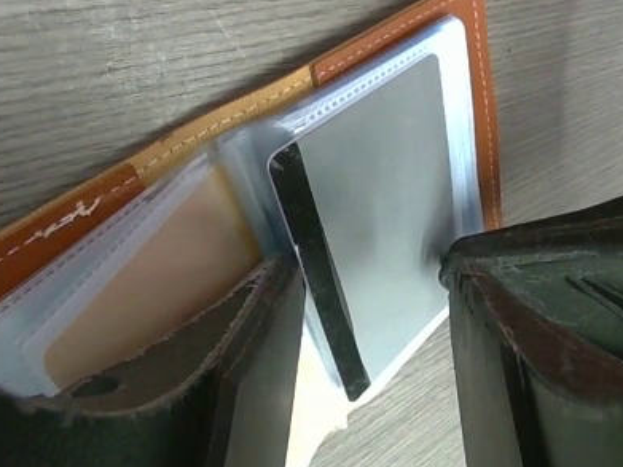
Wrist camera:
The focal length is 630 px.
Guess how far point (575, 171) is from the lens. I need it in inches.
9.3

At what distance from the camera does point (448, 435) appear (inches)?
9.4

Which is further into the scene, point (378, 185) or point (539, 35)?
point (539, 35)

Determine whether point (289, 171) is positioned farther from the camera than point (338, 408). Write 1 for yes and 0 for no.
0

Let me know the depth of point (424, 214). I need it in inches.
6.7

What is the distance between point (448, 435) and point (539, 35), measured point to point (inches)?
5.9

